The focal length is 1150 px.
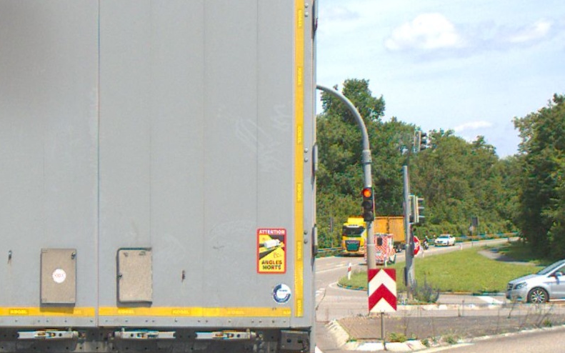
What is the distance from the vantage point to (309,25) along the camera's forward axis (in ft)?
22.2

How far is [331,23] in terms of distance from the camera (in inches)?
263

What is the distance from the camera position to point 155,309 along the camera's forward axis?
6.57 metres

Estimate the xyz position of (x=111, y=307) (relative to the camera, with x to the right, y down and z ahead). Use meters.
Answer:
(-0.98, 0.72, 6.55)

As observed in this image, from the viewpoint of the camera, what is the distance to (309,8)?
6.76 m

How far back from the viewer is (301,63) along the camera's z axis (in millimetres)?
6729

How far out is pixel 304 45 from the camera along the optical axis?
6.75 metres

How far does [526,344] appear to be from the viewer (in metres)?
21.2

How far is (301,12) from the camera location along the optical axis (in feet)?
22.2

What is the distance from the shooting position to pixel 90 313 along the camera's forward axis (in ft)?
21.6
